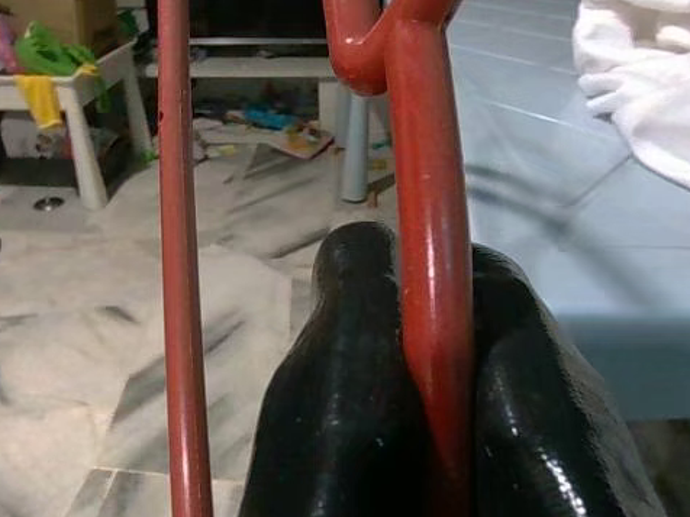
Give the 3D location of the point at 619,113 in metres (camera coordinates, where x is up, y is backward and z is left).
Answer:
(0.071, -0.277, -0.134)

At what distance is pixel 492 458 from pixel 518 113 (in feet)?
0.93

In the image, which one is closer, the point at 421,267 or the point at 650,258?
the point at 421,267

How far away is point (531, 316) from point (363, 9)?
0.05 m

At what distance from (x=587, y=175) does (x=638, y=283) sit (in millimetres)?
77

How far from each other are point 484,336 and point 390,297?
0.01 meters

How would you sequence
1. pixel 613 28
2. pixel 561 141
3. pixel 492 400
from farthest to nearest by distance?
pixel 613 28
pixel 561 141
pixel 492 400

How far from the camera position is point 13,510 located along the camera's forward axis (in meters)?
0.94

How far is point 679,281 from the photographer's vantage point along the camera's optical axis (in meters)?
0.17

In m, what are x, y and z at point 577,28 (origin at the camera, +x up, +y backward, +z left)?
(0.148, -0.362, -0.150)

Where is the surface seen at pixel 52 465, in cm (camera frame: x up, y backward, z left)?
(-33.5, -99.3, 47.2)

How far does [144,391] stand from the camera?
1115 millimetres

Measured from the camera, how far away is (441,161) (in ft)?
0.20

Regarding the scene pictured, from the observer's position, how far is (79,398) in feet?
3.62

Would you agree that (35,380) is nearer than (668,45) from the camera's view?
No

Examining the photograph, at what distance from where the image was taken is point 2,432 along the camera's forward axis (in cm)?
104.7

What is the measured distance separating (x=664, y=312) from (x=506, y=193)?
0.273 feet

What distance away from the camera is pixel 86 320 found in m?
1.28

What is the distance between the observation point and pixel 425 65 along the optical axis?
0.06 m

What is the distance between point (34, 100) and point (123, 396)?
34.41 inches

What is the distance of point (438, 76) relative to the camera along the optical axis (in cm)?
6.4

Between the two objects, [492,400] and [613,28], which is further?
[613,28]

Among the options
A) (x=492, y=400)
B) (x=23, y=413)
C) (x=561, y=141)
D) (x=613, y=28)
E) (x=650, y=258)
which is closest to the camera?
(x=492, y=400)
